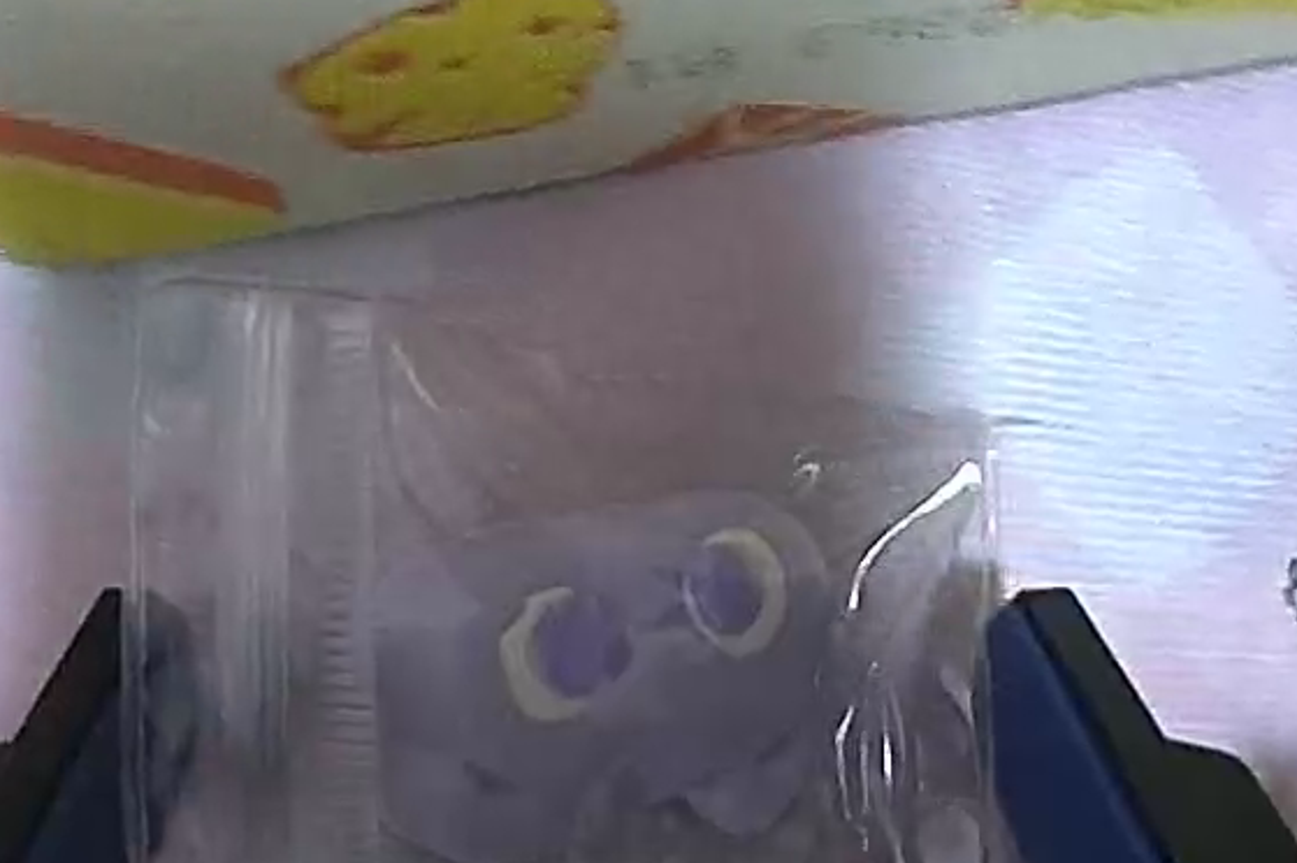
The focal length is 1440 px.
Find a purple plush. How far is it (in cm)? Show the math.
Location: (576, 673)
Edges: (379, 716), (824, 650)
Span in the image = √((824 − 379)² + (716 − 650)²) = 450 px
True span ≈ 3.4 cm
Depth = focal length × true span / span in the image = 1440 × 3.4 / 450 = 10.9 cm
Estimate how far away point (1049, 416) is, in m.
0.116
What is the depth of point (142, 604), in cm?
10.5
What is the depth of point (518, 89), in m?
0.108
